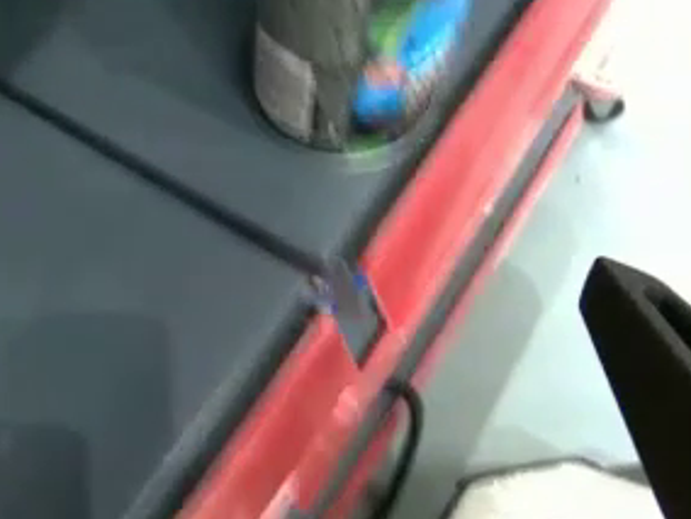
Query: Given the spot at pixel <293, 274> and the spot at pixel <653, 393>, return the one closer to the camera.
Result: The spot at pixel <653, 393>
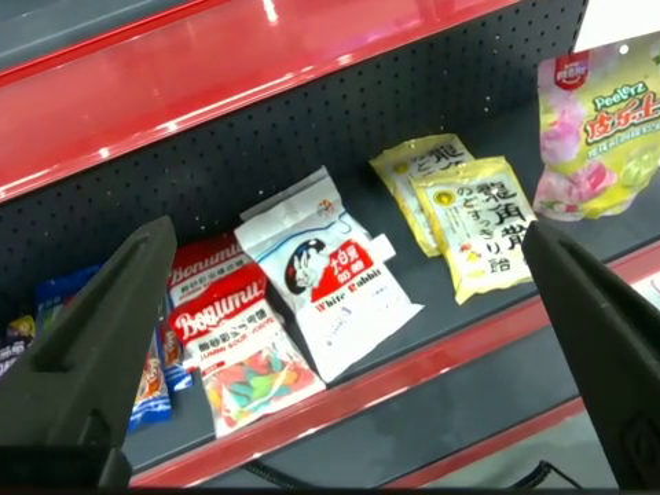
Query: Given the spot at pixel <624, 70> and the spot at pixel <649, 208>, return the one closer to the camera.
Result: The spot at pixel <624, 70>
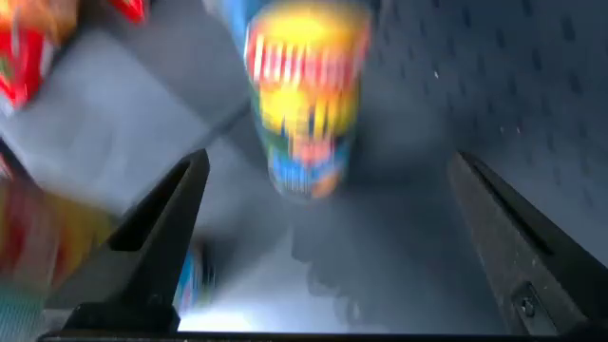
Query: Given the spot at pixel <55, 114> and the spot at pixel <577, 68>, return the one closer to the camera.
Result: The spot at pixel <577, 68>
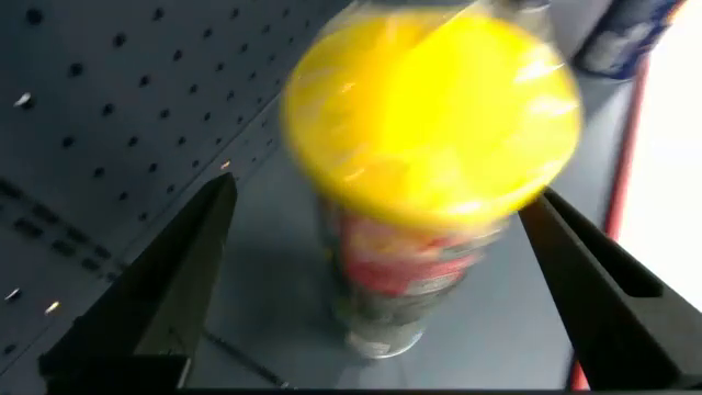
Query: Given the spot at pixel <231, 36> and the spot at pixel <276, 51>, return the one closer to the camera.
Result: The spot at pixel <231, 36>
